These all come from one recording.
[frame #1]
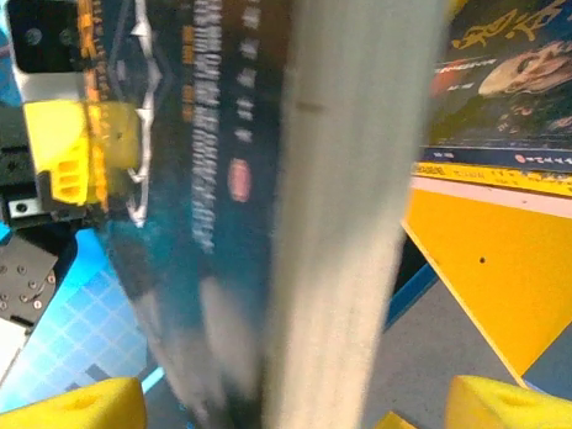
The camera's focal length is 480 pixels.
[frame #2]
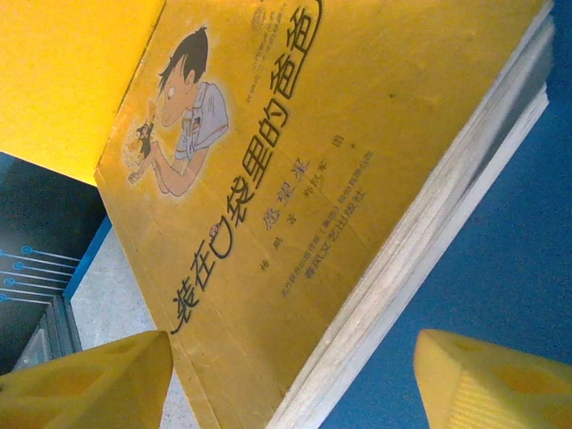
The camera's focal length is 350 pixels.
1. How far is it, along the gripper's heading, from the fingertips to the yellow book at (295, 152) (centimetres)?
4.0
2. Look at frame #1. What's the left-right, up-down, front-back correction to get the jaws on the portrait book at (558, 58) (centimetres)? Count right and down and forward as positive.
13.0, -4.0, 17.8
